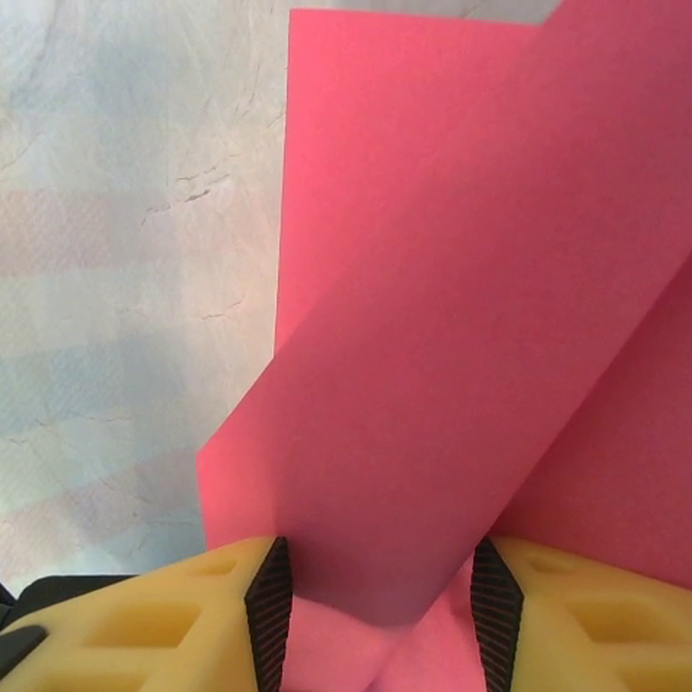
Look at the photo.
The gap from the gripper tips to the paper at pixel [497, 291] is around 50mm.
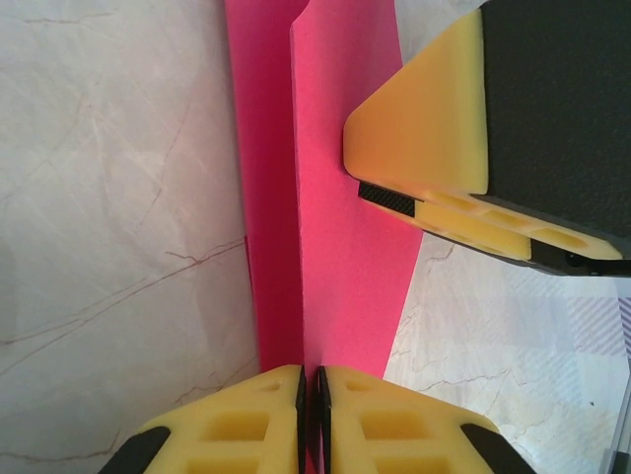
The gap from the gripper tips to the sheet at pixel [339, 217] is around 51mm.
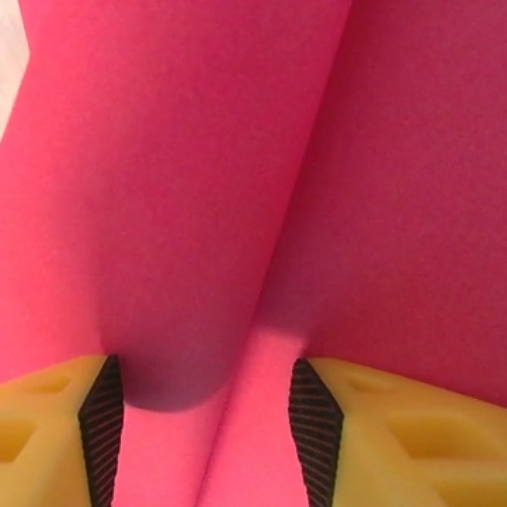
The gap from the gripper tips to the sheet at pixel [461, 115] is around 58mm.
